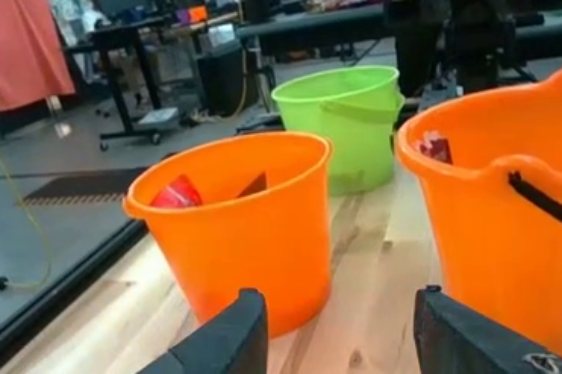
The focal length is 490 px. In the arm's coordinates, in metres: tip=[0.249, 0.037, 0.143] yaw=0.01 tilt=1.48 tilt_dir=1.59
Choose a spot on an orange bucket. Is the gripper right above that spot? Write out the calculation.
Orange bucket: pixel (249, 241)
Spot straight below the gripper: below the image
Error right in the image ≈ -0.053 m
Error up in the image ≈ 0.186 m
Image right, in the arm's axes = (cos(yaw), sin(yaw)) = (cos(0.01), sin(0.01)) = (1.000, 0.010)
Image up, in the arm's axes = (-sin(yaw), cos(yaw)) = (-0.010, 1.000)
Move = error right × image right + error up × image up = -0.053 × (1.000, 0.010) + 0.186 × (-0.010, 1.000) = (-0.055, 0.185) m
New position = tip + move = (0.249, 0.037) + (-0.055, 0.185) = (0.194, 0.222) m
Length of the move = √((-0.055)² + 0.185²) = 0.193 m
Lined up (within 0.02 m)? 0.193 ≥ 0.02, so no
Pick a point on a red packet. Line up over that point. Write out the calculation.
Red packet: pixel (177, 196)
Spot straight below the gripper: below the image
Error right in the image ≈ -0.115 m
Error up in the image ≈ 0.263 m
Image right, in the arm's axes = (cos(yaw), sin(yaw)) = (cos(0.01), sin(0.01)) = (1.000, 0.010)
Image up, in the arm's axes = (-sin(yaw), cos(yaw)) = (-0.010, 1.000)
Move = error right × image right + error up × image up = -0.115 × (1.000, 0.010) + 0.263 × (-0.010, 1.000) = (-0.118, 0.262) m
New position = tip + move = (0.249, 0.037) + (-0.118, 0.262) = (0.131, 0.299) m
Length of the move = √((-0.118)² + 0.262²) = 0.287 m
Already lined up (within 0.02 m)? 0.287 ≥ 0.02, so no
